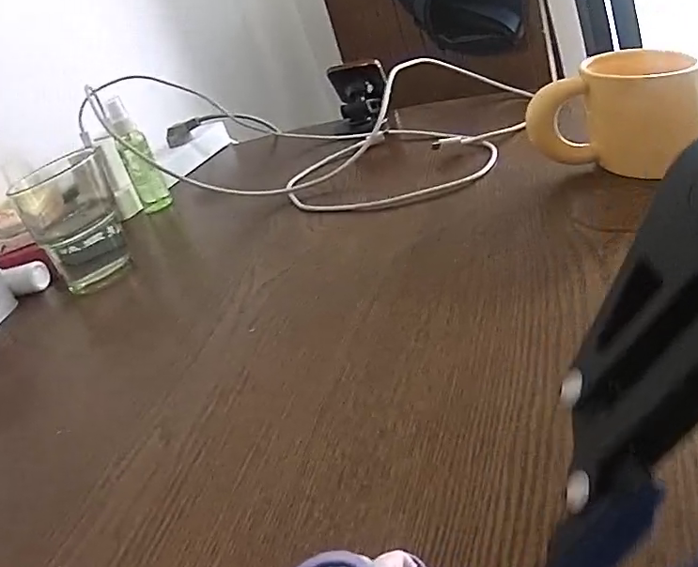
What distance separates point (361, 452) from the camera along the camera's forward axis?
294 millimetres

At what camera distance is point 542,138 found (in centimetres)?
49.2

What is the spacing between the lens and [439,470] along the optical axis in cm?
27.1

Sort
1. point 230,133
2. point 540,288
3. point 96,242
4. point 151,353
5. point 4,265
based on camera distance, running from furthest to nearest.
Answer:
1. point 230,133
2. point 4,265
3. point 96,242
4. point 151,353
5. point 540,288

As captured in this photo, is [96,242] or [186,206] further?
[186,206]

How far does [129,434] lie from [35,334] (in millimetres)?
220

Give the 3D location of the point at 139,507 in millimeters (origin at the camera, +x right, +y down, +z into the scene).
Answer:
(-97, 102, 300)

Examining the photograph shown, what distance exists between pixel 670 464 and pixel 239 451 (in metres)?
0.192

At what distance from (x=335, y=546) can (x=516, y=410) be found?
0.321 ft

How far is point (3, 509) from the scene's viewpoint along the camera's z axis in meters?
0.328

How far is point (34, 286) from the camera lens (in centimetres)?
60.6

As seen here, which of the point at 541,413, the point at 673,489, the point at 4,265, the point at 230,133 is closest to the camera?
the point at 673,489

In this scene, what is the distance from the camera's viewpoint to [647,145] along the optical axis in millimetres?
458

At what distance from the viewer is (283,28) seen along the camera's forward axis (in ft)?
4.615

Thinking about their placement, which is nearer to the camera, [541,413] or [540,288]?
[541,413]

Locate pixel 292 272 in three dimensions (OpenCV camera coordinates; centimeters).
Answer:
(-3.8, -0.7, 47.5)

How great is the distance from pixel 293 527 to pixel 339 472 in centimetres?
3.3

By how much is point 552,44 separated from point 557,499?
1.135 meters

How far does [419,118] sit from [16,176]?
17.35 inches

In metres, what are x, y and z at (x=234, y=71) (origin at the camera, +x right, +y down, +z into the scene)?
(-0.194, -0.382, 1.196)

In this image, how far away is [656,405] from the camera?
0.145 meters

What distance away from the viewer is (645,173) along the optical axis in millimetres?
467
